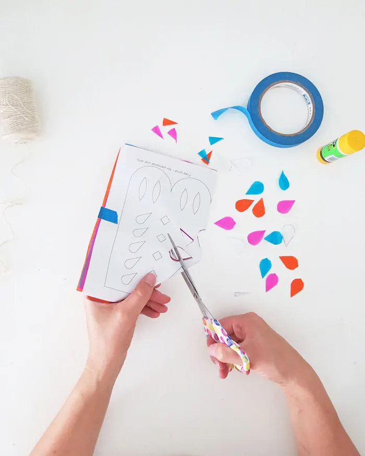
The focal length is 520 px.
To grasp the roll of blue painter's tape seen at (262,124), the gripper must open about 10.7 cm.
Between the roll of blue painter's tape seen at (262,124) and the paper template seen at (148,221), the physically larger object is the paper template.
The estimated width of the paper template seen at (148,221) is 15.1 cm.
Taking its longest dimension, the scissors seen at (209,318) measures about 21.2 cm.
